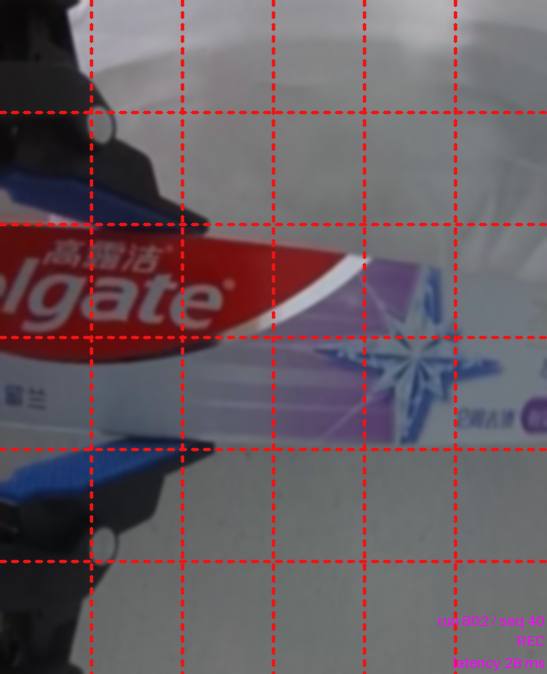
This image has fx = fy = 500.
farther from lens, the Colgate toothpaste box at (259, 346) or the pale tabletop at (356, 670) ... the pale tabletop
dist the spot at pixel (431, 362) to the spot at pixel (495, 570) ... 4.0in
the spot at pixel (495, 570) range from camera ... 6.3in
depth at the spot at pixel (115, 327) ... 4.0in
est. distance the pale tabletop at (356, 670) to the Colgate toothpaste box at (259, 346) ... 5.1in
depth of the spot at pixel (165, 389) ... 4.1in
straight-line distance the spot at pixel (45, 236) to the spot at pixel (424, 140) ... 5.3in
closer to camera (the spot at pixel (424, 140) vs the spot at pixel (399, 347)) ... the spot at pixel (399, 347)
